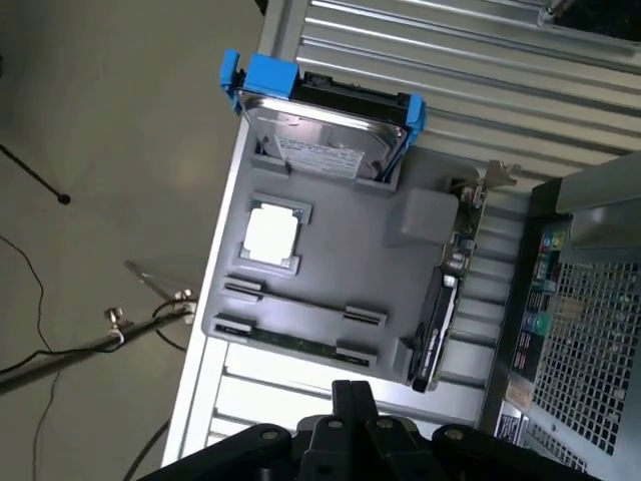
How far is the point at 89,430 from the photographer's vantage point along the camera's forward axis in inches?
48.03

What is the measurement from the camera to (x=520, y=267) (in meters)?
0.349

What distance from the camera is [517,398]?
1.060 feet

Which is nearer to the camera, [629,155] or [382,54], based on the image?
[629,155]

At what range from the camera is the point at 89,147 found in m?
1.255

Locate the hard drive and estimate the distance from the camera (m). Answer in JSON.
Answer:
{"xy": [321, 140], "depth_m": 0.257}

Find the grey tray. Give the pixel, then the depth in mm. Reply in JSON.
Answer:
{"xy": [330, 251], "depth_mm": 361}

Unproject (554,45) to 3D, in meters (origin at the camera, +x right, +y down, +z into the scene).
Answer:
(0.223, -0.190, 0.371)

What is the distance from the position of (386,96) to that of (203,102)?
1.175 meters

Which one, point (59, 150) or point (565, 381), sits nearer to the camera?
point (565, 381)

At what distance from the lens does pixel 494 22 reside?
0.374 metres

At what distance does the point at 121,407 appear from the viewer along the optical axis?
121.9 cm

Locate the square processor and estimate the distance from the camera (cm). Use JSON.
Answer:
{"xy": [269, 233], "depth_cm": 34.9}

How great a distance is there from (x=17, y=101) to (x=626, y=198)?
64.14 inches

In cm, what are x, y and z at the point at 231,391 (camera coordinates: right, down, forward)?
(-8.2, 13.6, 36.6)

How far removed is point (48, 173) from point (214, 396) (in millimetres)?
1237

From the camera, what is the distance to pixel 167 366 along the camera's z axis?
1.218 metres

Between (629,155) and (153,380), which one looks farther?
(153,380)

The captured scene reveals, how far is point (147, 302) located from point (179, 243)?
0.209 meters

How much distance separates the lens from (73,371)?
1.231 m
